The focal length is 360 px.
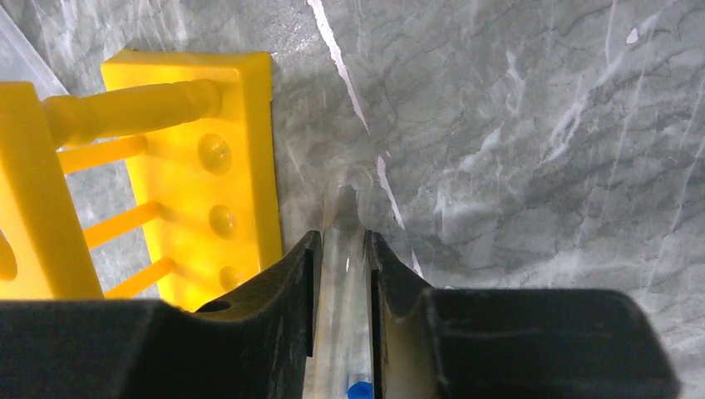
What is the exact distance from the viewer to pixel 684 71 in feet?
0.318

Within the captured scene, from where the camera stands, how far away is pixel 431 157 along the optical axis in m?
0.131

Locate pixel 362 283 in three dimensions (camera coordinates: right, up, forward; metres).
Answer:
(0.002, -0.039, 0.164)

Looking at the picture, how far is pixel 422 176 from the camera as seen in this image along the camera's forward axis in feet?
0.442

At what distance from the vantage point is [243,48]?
5.60 inches

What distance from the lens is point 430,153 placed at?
131mm

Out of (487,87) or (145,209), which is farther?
(145,209)

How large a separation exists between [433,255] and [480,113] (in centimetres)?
5.8

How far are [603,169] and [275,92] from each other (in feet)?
0.392

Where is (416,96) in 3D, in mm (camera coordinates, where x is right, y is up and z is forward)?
(20, 35, 125)

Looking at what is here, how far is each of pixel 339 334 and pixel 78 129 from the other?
13.8 centimetres

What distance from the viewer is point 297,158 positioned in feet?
0.497

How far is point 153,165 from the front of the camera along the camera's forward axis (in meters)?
0.162

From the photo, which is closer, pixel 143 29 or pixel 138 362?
pixel 138 362

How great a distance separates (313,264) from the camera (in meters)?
0.140

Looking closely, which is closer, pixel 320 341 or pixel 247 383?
pixel 247 383

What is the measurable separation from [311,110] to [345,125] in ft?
0.050
